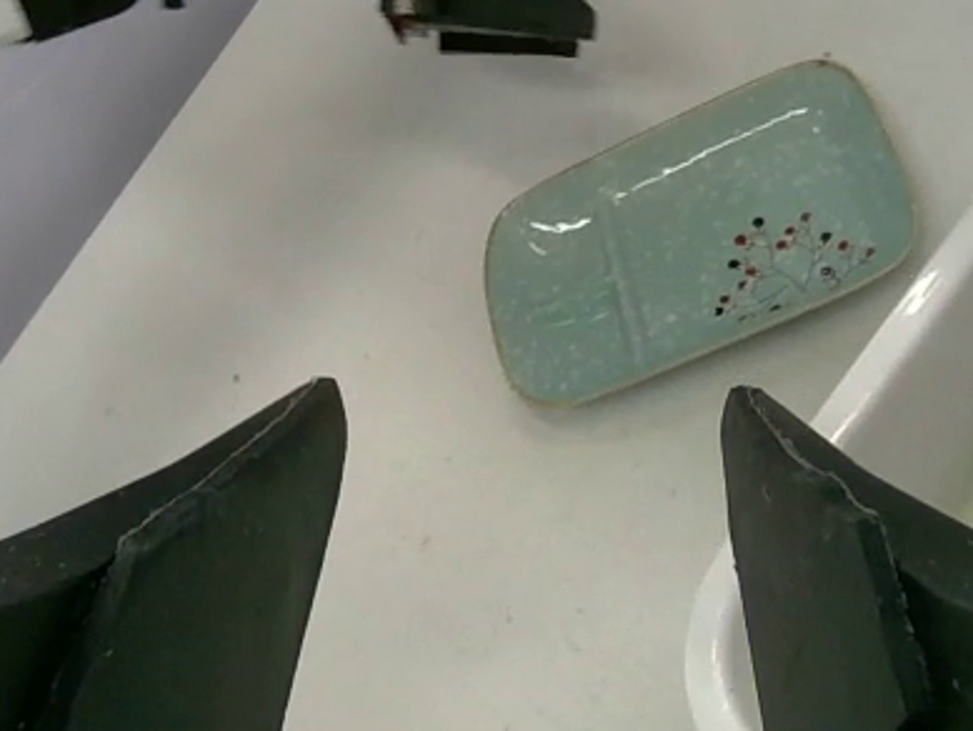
Could you tell me how long the grey-green plate is in the real world (centimetres)? Answer: 21.6 cm
Where along the depth axis is the grey-green plate, counting from the camera (centimetres)? Answer: 48.5 cm
